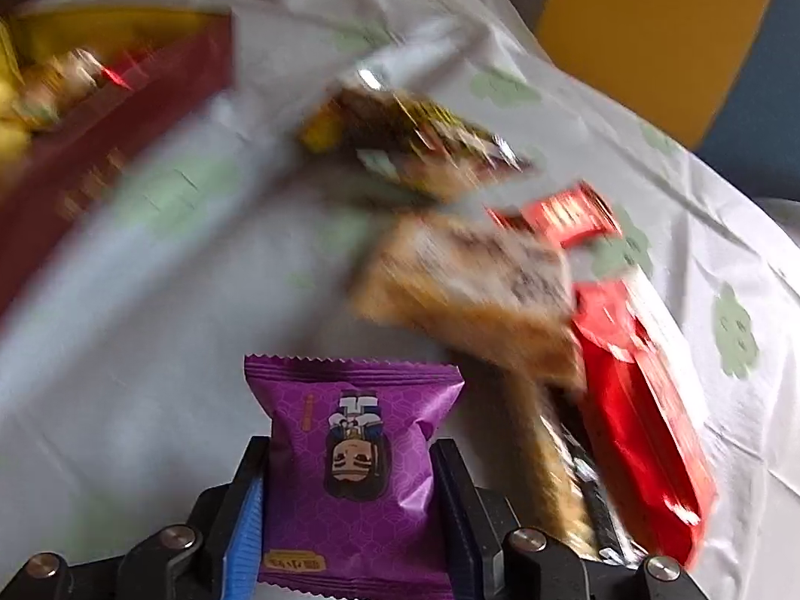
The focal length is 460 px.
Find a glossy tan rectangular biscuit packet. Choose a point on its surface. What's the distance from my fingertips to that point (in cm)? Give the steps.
Where the fingertips would meet: at (354, 456), depth ~ 12.9 cm
Glossy tan rectangular biscuit packet: at (490, 289), depth ~ 14.8 cm
Forward = object depth - fingertip depth = 14.8 - 12.9 = 1.9 cm
Right of the fingertips ~ 4.5 cm
Down from the fingertips ~ -4.9 cm
Total distance = sqrt(forward**2 + right**2 + down**2) = sqrt(1.9**2 + 4.5**2 + (-4.9)**2) = 6.9 cm
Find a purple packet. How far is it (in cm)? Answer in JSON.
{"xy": [352, 518], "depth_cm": 9.2}
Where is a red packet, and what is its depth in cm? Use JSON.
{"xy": [648, 453], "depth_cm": 12.8}
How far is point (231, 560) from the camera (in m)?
0.07
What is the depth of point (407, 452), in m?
0.10
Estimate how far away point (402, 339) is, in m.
0.17
